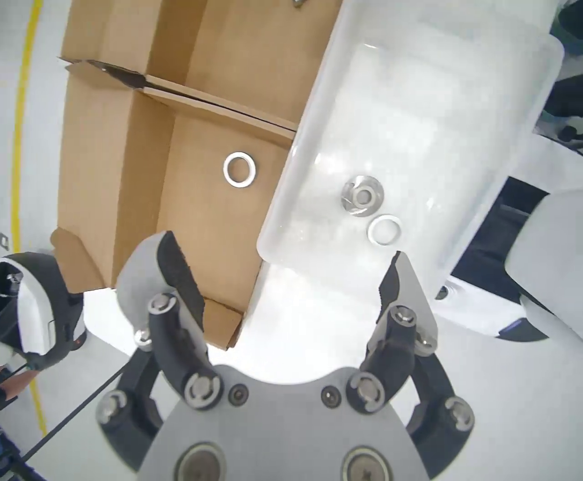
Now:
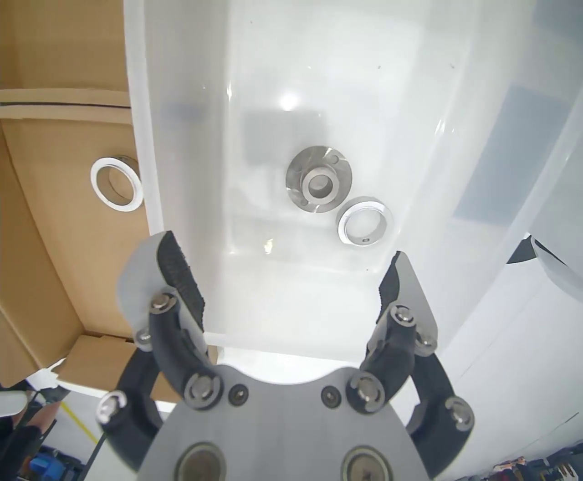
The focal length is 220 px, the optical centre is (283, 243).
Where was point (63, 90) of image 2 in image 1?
[253, 110]
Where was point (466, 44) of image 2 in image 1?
[463, 136]
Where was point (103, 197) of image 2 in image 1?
[227, 175]
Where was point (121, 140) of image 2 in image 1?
[254, 144]
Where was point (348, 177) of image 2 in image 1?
[381, 197]
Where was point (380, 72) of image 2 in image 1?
[410, 143]
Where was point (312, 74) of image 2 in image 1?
[372, 137]
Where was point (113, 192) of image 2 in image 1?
[233, 173]
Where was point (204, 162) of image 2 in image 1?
[302, 167]
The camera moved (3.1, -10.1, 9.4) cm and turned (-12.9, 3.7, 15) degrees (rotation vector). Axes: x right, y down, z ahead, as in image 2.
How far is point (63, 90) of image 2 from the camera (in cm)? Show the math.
Same point in image 1: (253, 110)
Lens distortion: too large to triangulate
Estimated depth ≈ 11.1 cm
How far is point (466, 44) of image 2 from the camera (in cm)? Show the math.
Same point in image 1: (463, 136)
Lens distortion: too large to triangulate
Estimated depth ≈ 14.0 cm
